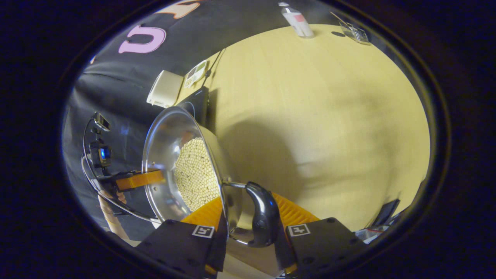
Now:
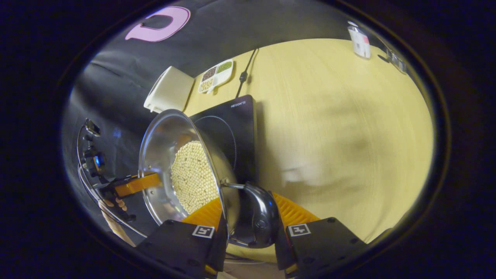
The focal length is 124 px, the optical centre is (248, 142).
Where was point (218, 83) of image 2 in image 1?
[196, 79]
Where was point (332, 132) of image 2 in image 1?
[253, 102]
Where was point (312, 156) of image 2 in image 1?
[239, 121]
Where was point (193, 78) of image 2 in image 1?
[183, 77]
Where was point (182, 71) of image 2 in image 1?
[173, 72]
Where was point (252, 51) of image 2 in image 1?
[219, 52]
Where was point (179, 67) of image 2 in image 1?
[170, 70]
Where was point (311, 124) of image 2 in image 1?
[241, 99]
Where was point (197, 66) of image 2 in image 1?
[183, 67]
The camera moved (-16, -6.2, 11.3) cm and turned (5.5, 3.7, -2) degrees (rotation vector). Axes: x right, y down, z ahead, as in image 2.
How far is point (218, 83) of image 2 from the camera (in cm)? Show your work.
Same point in image 1: (196, 79)
Lens distortion: too large to triangulate
Estimated depth ≈ 36.9 cm
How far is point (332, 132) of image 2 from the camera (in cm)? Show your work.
Same point in image 1: (253, 102)
Lens distortion: too large to triangulate
Estimated depth ≈ 19.5 cm
